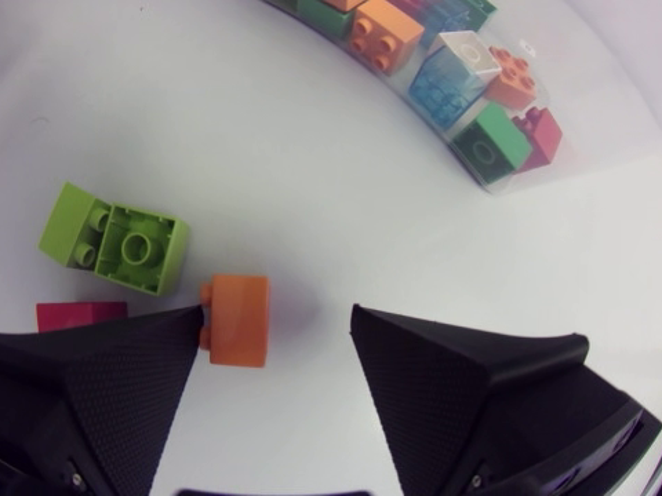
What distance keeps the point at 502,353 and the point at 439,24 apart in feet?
0.392

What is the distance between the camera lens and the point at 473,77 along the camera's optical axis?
0.107 meters

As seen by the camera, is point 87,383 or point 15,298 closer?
point 87,383

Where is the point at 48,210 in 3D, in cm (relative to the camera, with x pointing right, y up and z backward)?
(-14.8, 1.9, -11.6)

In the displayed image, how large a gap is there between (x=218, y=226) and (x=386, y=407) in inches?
3.94

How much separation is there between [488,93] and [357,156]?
0.070 metres

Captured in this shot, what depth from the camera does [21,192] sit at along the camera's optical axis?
0.369 ft

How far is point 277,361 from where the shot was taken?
0.129m

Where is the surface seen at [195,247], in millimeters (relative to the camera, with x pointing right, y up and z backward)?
(-59, 0, -129)

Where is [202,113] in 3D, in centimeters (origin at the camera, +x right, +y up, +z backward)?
(-6.3, 6.8, -13.7)

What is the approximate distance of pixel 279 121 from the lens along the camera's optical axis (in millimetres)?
143

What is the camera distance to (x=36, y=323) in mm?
107

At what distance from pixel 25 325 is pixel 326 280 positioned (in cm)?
16.6

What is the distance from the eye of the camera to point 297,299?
5.28 inches

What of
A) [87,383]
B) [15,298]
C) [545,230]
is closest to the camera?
[87,383]

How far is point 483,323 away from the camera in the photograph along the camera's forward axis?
5.85 inches

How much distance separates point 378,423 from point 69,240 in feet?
0.517

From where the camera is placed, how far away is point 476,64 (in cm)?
10.0

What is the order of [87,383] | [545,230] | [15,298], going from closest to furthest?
[87,383] → [15,298] → [545,230]

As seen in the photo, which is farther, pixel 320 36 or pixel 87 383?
pixel 320 36

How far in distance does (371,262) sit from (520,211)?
0.101 metres

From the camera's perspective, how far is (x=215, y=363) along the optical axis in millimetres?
96

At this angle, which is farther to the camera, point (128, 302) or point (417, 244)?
point (417, 244)
